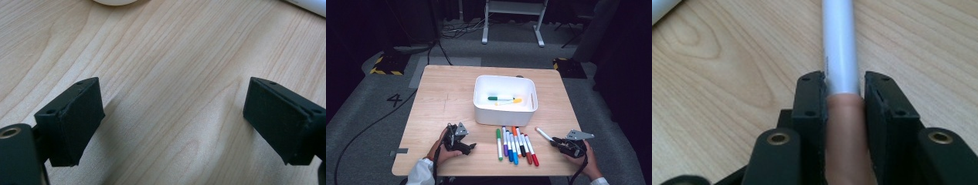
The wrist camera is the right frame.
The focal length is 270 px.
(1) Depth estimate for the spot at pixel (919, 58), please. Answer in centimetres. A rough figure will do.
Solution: 13
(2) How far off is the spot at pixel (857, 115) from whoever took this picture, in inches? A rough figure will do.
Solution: 3
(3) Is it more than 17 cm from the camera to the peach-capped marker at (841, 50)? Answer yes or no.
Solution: No.
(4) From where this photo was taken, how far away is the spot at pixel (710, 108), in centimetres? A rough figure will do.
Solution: 12
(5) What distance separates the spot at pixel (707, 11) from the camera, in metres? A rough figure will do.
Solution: 0.14
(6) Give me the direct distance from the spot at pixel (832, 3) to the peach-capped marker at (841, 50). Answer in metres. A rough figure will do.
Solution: 0.03
